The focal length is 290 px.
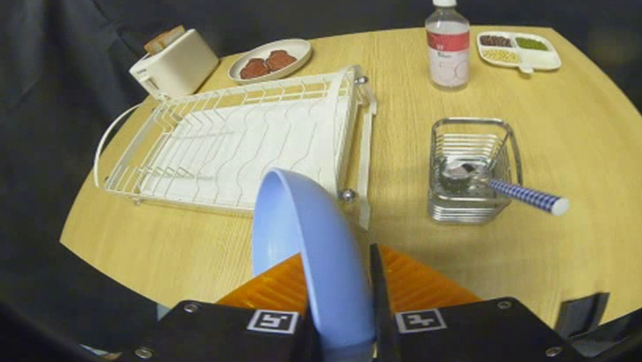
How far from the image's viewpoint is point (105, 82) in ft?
2.690

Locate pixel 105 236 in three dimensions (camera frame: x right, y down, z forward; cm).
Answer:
(-45.6, 14.9, 47.9)

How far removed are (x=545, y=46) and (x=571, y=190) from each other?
0.366 meters

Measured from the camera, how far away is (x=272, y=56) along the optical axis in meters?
0.598

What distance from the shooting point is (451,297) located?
9.0 centimetres

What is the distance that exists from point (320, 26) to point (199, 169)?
0.531 metres

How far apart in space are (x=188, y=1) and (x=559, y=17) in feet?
3.433

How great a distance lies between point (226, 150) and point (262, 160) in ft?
0.274

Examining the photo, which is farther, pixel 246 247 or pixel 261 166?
pixel 261 166

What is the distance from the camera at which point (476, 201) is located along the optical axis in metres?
0.234

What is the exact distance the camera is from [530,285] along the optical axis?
0.230m

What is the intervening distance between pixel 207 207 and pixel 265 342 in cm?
37.7

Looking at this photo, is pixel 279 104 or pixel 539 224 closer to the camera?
pixel 539 224

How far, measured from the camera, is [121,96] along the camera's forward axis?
89.7 centimetres

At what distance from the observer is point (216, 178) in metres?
0.445

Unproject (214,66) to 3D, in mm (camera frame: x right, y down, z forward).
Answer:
(-295, -345, 688)

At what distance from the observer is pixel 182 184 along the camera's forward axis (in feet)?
1.519

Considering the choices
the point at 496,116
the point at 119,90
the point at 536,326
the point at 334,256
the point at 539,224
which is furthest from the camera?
the point at 119,90

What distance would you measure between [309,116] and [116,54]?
3.037 feet

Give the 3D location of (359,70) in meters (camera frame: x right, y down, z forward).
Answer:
(0.056, -0.186, 0.397)

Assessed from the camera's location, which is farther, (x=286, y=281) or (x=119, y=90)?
(x=119, y=90)

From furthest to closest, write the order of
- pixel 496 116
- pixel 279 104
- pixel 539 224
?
1. pixel 279 104
2. pixel 496 116
3. pixel 539 224

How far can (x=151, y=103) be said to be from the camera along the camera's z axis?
703mm
